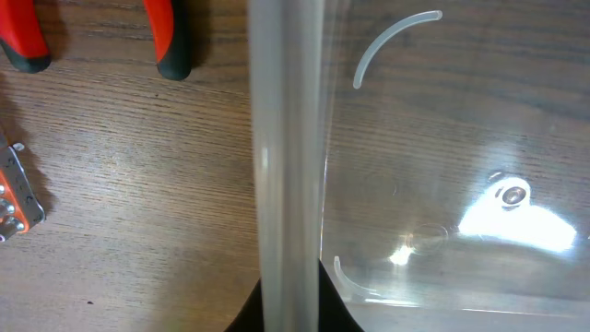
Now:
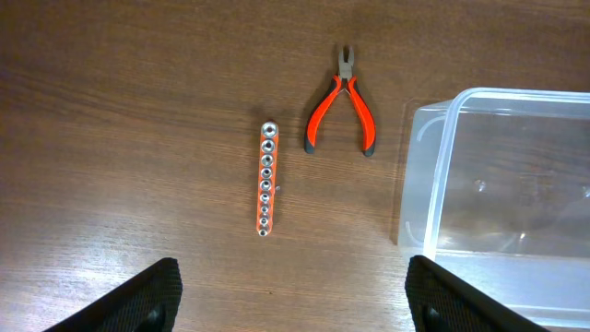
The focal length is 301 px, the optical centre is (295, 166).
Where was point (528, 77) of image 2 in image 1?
out of view
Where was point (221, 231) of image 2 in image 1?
out of view
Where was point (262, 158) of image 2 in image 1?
out of view
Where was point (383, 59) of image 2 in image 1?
out of view
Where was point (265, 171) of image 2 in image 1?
out of view
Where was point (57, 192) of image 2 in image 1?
out of view
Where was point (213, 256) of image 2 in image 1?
out of view
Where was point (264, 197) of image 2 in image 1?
out of view
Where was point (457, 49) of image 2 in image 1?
out of view
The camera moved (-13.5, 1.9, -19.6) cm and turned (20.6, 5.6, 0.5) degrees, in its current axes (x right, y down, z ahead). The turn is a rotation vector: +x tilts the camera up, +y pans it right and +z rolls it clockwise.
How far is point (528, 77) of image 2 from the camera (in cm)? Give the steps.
In image 1: out of view, so can't triangulate
Depth ≈ 31.1 cm
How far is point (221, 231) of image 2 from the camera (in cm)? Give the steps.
In image 1: out of view, so can't triangulate
Depth ≈ 33.3 cm
